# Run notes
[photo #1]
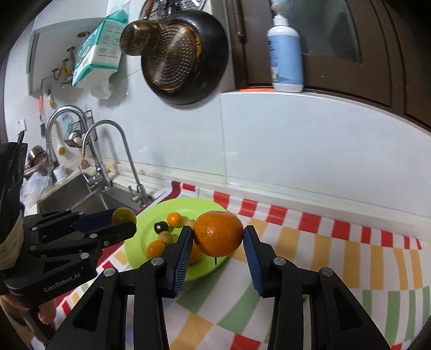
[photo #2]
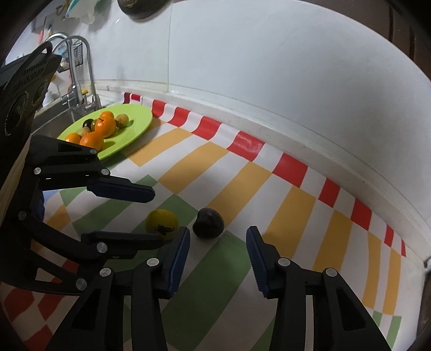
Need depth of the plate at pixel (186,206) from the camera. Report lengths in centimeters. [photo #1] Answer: That's 37 centimetres.
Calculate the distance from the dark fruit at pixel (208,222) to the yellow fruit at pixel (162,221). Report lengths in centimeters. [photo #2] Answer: Roughly 4 centimetres in a straight line.
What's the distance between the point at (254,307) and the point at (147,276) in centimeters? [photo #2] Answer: roughly 9 centimetres
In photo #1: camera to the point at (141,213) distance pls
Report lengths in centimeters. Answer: Roughly 39 centimetres.
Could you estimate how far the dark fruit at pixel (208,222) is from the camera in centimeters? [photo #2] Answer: 13 centimetres.
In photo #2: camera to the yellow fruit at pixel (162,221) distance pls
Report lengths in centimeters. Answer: That's 13 centimetres.
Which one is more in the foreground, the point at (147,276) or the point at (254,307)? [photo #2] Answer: The point at (147,276) is the nearer one.
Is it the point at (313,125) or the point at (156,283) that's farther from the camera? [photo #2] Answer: It would be the point at (313,125).
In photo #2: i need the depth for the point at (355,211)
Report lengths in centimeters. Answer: Approximately 17 centimetres.
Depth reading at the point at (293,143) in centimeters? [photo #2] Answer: The depth is 21 centimetres.
